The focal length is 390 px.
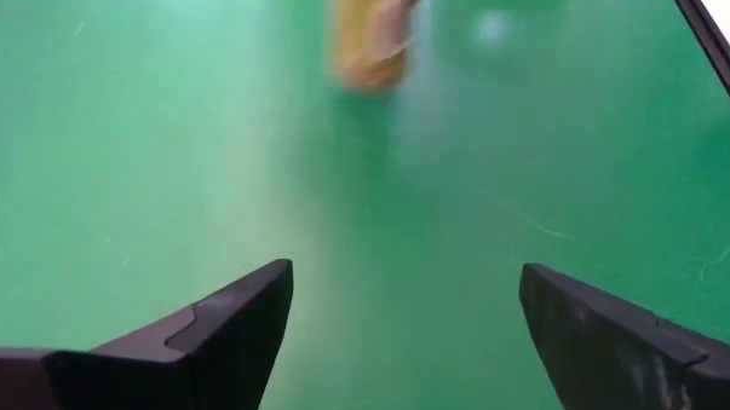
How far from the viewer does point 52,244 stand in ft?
0.569

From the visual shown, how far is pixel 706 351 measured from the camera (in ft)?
0.197

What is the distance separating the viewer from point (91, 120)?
0.209 metres

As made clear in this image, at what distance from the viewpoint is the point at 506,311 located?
0.567 ft

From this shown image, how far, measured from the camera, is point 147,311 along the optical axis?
0.162 metres

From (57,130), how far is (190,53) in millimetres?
84

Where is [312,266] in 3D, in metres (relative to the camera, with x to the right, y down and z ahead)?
(-0.023, 0.028, 0.177)

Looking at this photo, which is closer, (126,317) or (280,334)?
(280,334)

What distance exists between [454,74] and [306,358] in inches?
7.34

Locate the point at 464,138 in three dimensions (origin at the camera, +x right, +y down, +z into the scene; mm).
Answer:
(56, -37, 220)

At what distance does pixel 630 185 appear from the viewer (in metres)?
0.213

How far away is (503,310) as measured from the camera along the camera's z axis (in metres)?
0.173

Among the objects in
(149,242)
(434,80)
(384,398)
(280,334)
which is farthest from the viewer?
(434,80)

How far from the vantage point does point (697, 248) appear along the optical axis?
196mm

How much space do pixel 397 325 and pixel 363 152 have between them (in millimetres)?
92

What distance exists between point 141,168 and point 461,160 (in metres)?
0.166

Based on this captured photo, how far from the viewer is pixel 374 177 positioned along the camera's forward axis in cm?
20.3

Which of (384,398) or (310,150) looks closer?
(384,398)

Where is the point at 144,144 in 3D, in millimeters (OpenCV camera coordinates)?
(-114, -31, 203)

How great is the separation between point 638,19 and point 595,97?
3.97 inches

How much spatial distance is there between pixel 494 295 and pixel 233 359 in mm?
132

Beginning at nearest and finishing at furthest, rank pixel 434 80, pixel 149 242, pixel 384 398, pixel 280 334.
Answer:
pixel 280 334
pixel 384 398
pixel 149 242
pixel 434 80

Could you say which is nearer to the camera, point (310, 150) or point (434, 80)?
point (310, 150)
